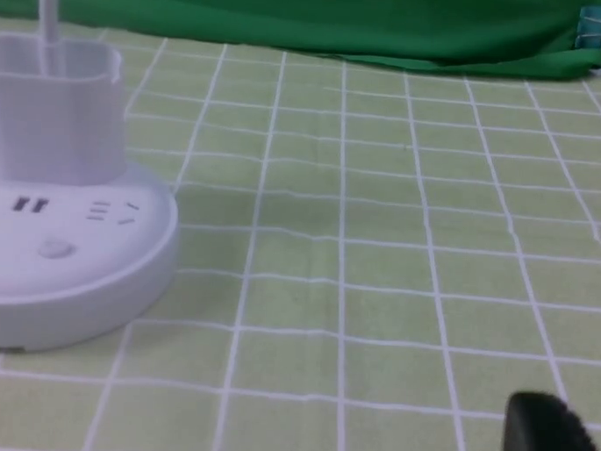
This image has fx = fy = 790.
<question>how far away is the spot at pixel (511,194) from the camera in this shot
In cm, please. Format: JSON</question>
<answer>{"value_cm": 49.8}</answer>
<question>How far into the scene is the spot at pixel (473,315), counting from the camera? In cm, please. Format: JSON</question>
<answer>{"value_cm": 39.1}</answer>
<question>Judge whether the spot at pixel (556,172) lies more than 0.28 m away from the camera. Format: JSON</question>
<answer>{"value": true}</answer>
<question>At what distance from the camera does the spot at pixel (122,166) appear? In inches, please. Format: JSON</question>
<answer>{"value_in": 15.9}</answer>
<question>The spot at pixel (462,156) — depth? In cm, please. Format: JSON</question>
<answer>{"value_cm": 53.5}</answer>
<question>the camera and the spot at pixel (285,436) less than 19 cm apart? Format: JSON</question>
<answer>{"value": false}</answer>
